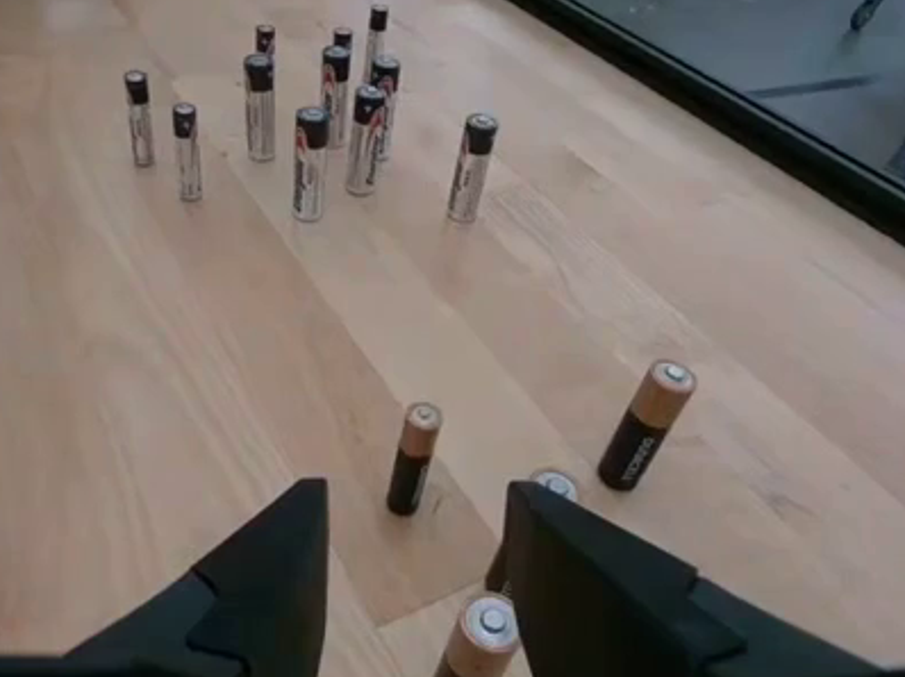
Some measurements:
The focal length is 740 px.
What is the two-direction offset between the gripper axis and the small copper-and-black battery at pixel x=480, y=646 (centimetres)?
1.5 centimetres to the right, 4.6 centimetres down.
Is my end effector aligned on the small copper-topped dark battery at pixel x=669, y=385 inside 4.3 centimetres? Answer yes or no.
No.
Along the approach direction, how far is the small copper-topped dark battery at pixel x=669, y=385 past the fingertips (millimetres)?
97 millimetres.
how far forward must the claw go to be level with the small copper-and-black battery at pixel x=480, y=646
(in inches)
0.9 inches.
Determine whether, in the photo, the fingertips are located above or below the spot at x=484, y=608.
Above.
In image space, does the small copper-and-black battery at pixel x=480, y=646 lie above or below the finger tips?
Below.
